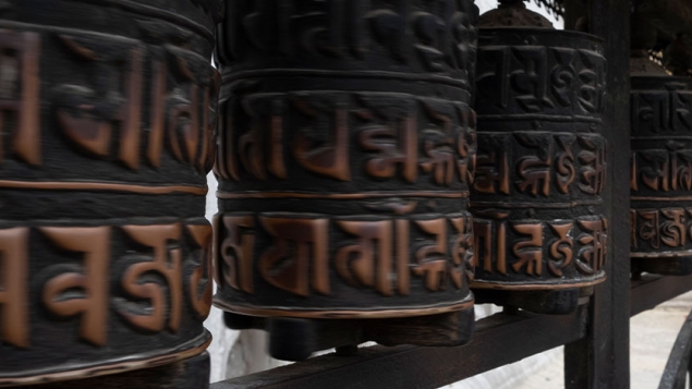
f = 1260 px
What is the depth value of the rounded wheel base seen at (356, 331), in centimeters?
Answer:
113.1 cm
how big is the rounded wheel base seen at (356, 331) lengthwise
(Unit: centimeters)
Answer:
22.0 cm
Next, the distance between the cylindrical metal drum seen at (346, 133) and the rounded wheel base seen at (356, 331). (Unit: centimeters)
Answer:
18.7 cm
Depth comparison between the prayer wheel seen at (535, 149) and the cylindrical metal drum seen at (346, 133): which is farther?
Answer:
the prayer wheel
